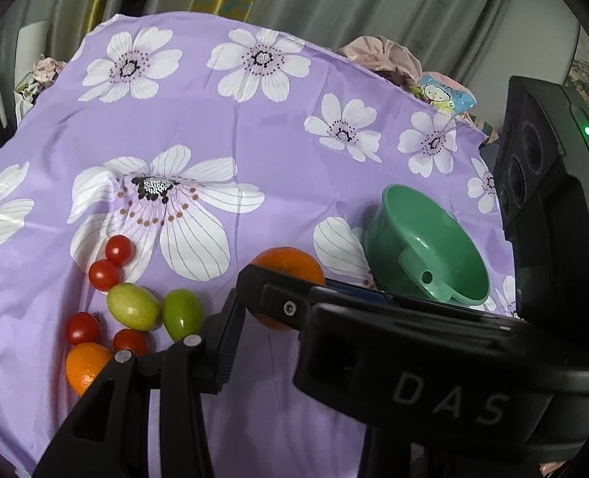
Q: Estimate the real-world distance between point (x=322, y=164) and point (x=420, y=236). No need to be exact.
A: Around 20 cm.
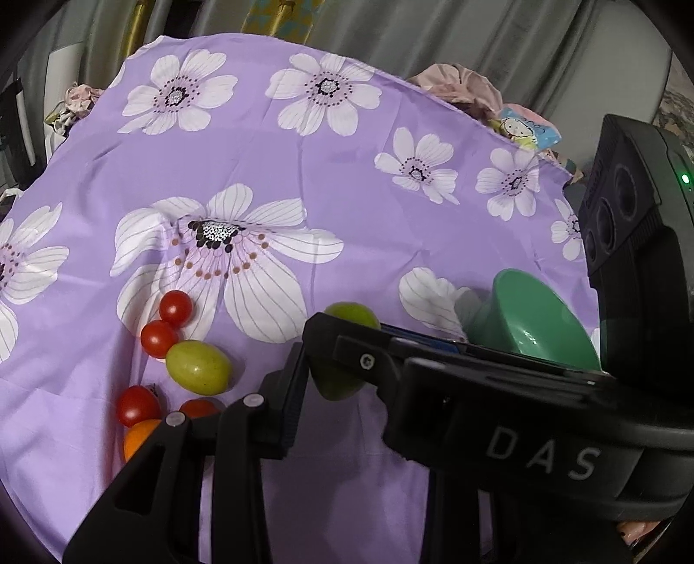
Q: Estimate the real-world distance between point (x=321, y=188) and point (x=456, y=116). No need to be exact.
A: Around 41 cm.
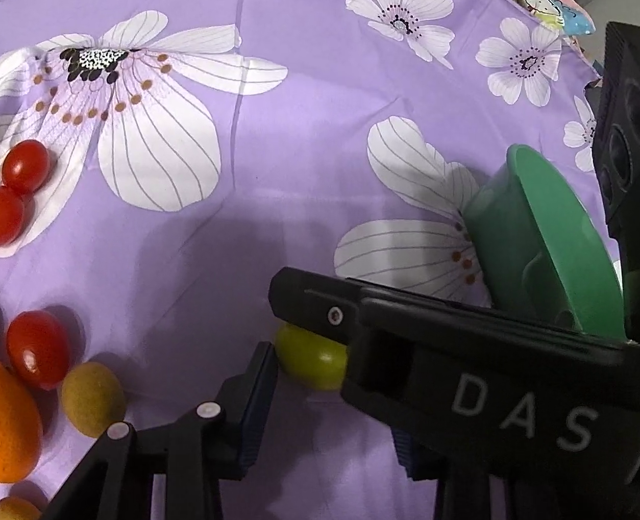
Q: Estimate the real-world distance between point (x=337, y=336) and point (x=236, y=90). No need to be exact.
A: Around 15 cm.
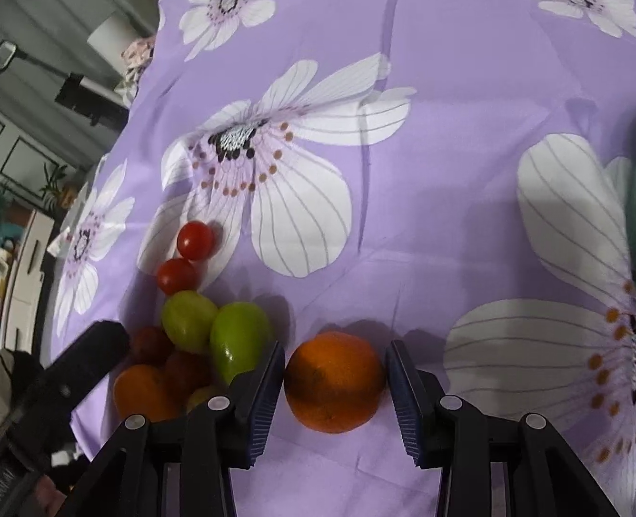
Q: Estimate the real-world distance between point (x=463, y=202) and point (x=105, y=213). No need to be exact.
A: Around 38 cm.
